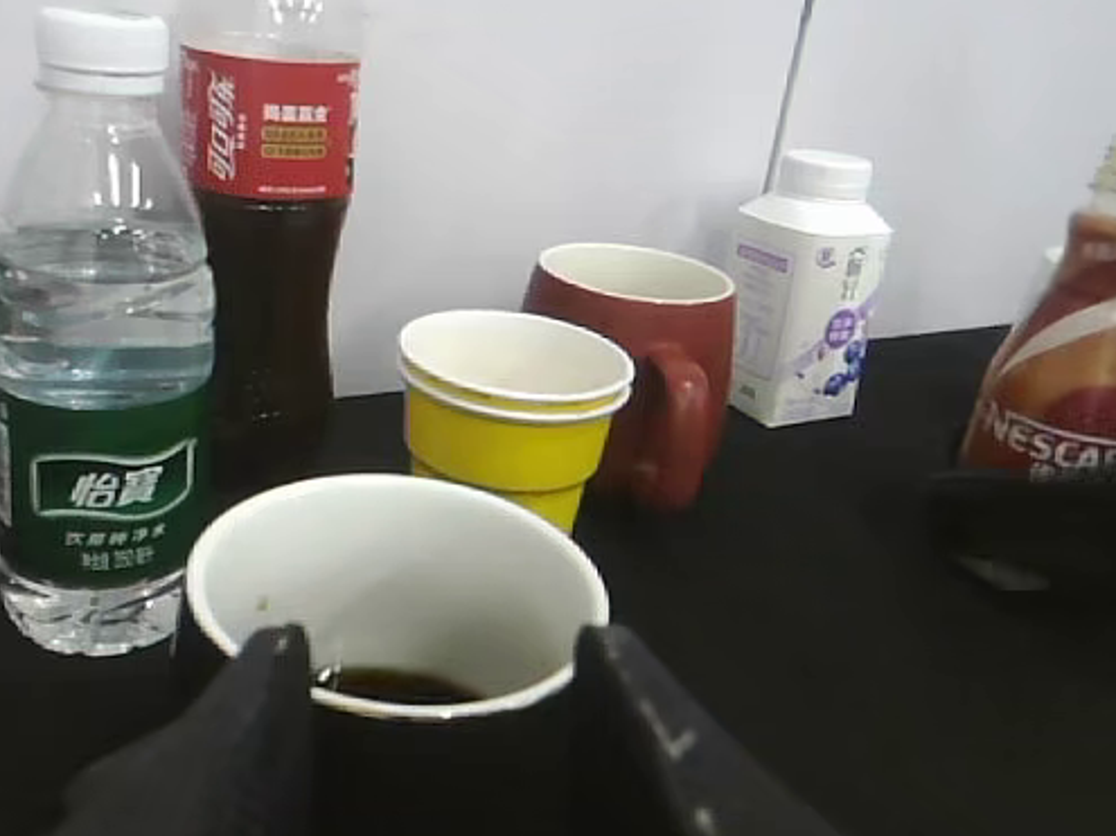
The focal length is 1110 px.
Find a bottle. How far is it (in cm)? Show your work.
Pixel: (102, 289)
Opposite edges: (101, 14), (101, 654)
Size in the image = 654 − 14 = 640 px
Physical size ≈ 17.0 cm
Depth = focal length × physical size / size in the image = 1110 × 17.0 / 640 = 29.5 cm
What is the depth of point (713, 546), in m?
0.407
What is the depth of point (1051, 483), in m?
0.371
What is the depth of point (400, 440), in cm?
46.5
